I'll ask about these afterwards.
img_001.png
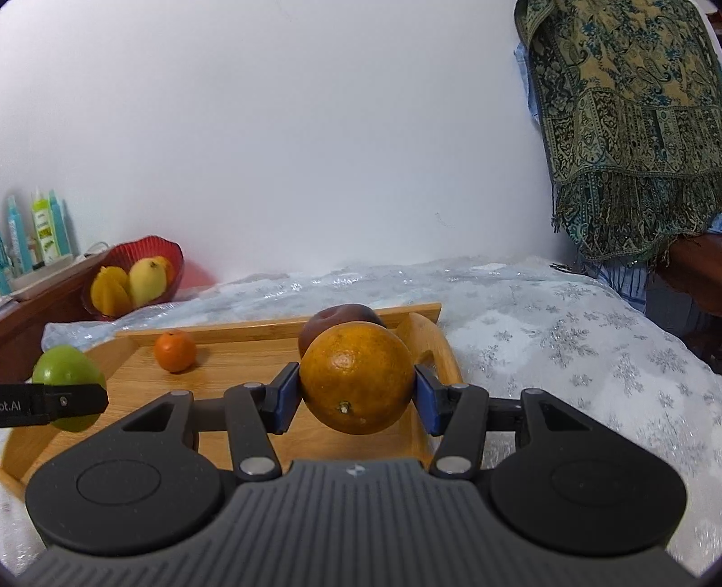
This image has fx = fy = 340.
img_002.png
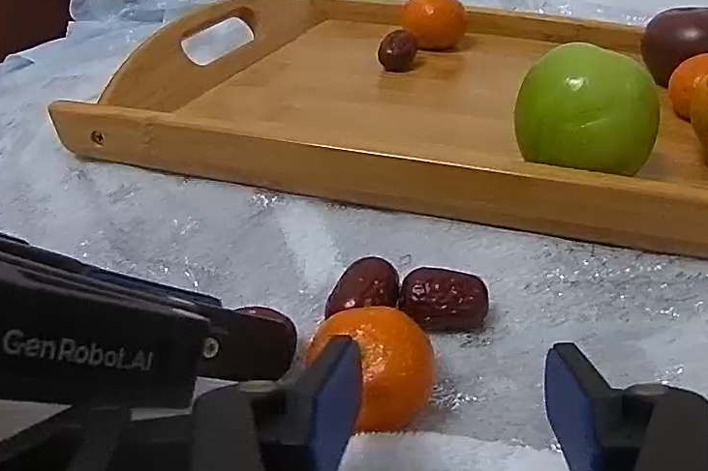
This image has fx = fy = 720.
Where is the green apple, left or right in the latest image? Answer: Right.
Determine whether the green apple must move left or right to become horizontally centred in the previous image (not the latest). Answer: Right.
